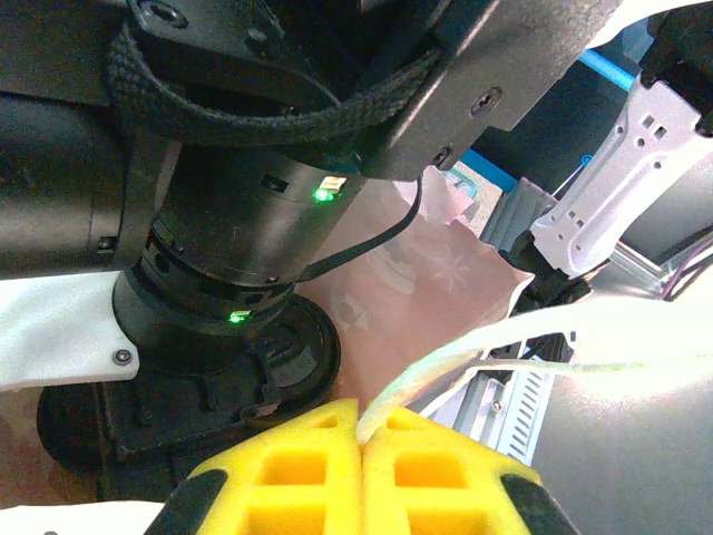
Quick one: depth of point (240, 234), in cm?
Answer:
11.4 cm
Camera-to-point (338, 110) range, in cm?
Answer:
7.8 cm
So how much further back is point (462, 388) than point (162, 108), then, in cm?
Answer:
38.7 cm
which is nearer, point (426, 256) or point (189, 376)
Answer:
point (189, 376)
